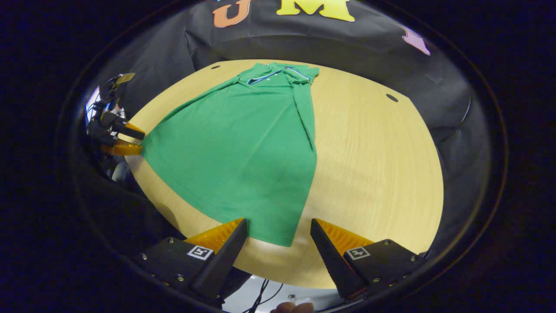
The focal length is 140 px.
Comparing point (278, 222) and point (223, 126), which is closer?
point (278, 222)

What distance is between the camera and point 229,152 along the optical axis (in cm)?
20.4

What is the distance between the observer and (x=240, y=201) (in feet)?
0.536

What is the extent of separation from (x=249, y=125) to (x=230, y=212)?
165 millimetres

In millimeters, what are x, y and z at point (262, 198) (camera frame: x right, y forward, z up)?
(-21, 165, -52)

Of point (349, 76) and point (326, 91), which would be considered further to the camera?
point (349, 76)

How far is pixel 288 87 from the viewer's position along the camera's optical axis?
1.036 ft

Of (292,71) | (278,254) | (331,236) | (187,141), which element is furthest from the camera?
(292,71)

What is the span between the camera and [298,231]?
0.462 feet

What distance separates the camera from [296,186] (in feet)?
0.566

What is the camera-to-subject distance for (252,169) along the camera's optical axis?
0.187 metres

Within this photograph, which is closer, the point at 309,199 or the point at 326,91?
the point at 309,199

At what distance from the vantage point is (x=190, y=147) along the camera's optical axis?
8.44 inches

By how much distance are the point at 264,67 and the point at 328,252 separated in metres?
0.590

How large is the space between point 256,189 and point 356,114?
269 mm

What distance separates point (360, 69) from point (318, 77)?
0.269 meters

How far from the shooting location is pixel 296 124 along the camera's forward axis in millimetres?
234

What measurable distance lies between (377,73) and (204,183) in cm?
74.8

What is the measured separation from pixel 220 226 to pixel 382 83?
0.771 m

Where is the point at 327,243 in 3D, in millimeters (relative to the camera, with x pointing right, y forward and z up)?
(39, 88, -75)

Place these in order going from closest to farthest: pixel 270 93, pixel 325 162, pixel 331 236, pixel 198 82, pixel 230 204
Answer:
pixel 331 236 < pixel 230 204 < pixel 325 162 < pixel 270 93 < pixel 198 82

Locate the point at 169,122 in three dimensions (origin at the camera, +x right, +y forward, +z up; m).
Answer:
(-0.283, 0.262, 0.111)

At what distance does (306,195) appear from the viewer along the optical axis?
16.6cm
